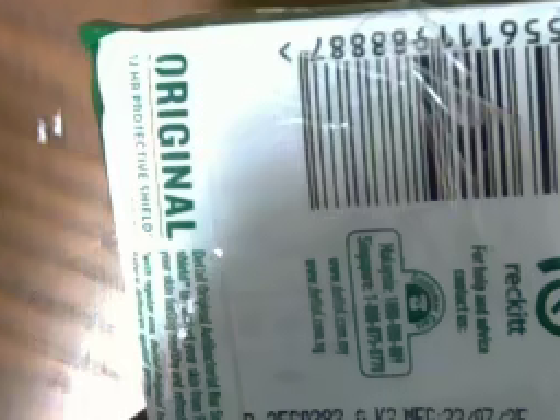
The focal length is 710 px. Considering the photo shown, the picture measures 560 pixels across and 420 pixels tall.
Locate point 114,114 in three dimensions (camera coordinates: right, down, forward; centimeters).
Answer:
(-1.5, -0.9, 7.0)

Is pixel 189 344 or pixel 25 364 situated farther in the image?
pixel 25 364

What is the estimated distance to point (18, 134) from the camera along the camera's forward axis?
109 mm

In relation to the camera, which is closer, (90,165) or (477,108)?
(477,108)

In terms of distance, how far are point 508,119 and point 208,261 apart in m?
0.031

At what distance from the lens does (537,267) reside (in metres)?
0.063

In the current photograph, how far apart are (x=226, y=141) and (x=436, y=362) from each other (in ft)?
0.094

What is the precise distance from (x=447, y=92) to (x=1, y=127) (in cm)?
7.2

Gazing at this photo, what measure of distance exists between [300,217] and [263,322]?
1.1 cm

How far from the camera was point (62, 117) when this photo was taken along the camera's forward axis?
0.350ft

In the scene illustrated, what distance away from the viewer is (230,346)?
7.2cm

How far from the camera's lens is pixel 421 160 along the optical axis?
0.207 ft

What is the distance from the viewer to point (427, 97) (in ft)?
0.203

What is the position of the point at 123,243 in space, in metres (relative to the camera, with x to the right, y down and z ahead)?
(-0.015, 0.003, 0.073)

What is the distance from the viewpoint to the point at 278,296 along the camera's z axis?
69 millimetres

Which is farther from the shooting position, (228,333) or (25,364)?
(25,364)

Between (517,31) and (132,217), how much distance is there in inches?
1.59

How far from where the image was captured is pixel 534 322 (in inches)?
2.51

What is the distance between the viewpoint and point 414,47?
6.1 centimetres

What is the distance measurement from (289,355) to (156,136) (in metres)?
0.024

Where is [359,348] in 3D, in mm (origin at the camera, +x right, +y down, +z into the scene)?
(8, 13, 68)
